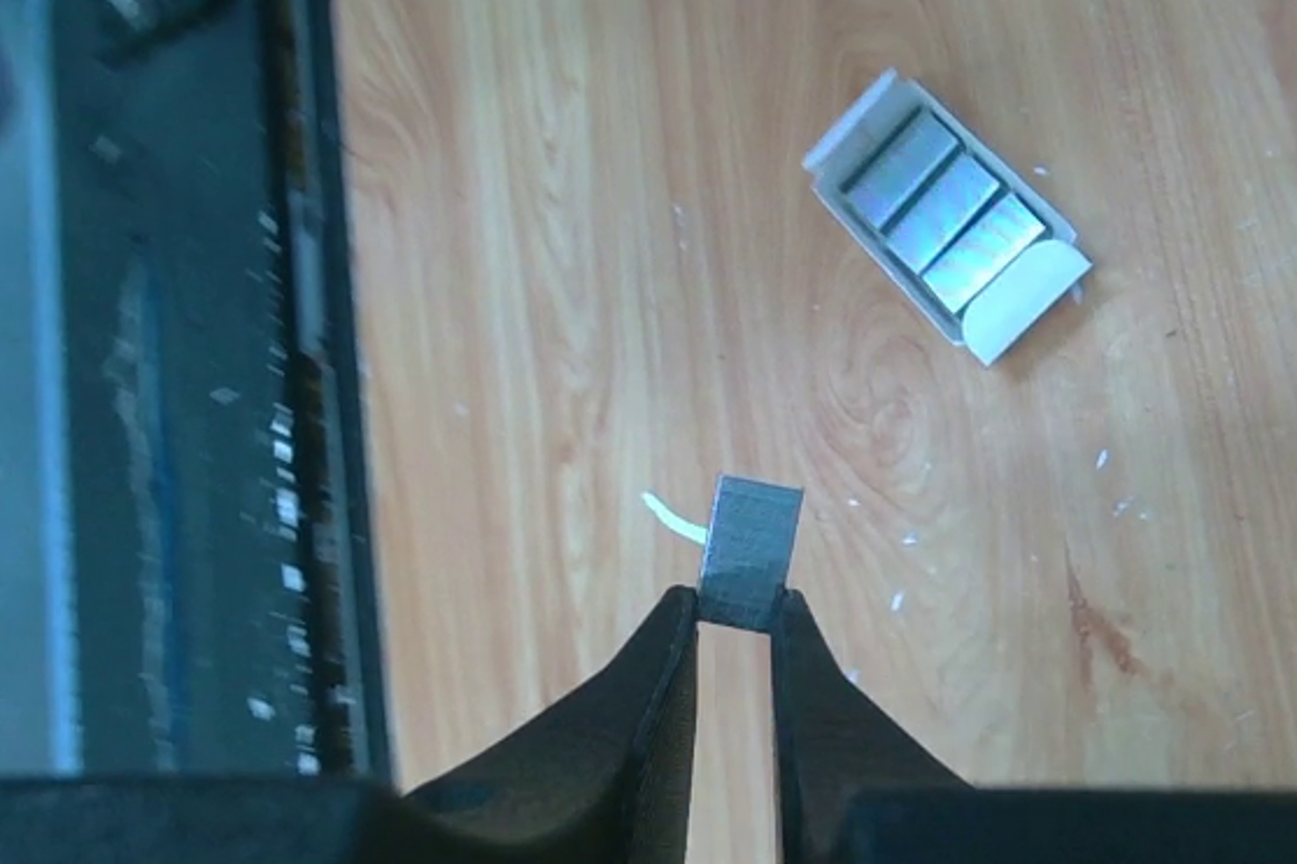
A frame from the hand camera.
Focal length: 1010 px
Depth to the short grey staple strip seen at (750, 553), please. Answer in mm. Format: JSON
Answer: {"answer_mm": 145}
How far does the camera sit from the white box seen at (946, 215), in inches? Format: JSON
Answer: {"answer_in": 8.7}
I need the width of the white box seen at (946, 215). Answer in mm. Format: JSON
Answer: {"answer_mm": 34}
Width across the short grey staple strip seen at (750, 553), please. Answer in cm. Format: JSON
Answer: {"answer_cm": 1.3}
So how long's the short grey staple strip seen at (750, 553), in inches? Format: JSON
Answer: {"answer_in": 0.8}
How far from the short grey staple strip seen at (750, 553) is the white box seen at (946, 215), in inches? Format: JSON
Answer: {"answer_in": 4.4}
